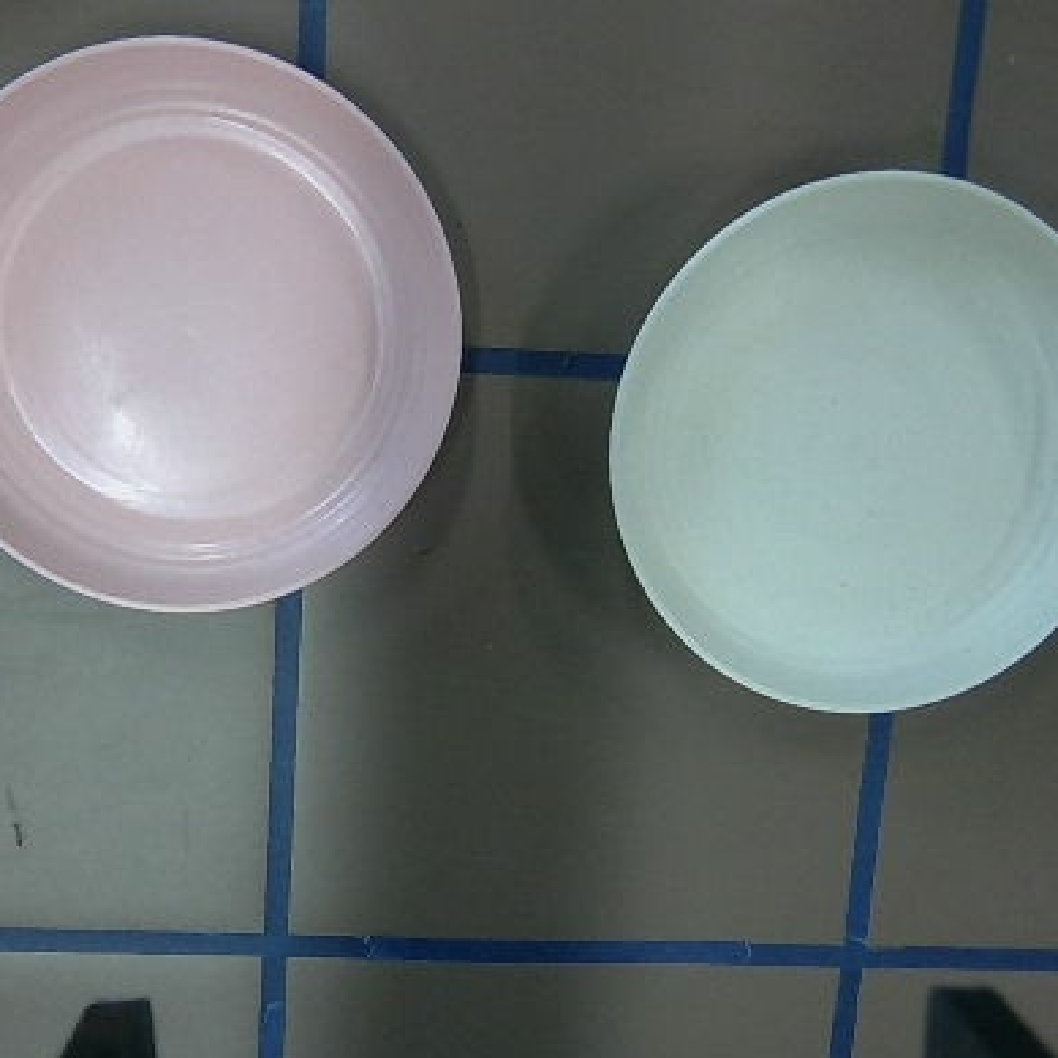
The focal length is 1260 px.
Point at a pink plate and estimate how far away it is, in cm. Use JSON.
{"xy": [175, 333], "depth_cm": 47.2}
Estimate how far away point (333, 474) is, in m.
0.482
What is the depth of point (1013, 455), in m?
0.494
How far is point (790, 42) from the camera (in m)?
0.467
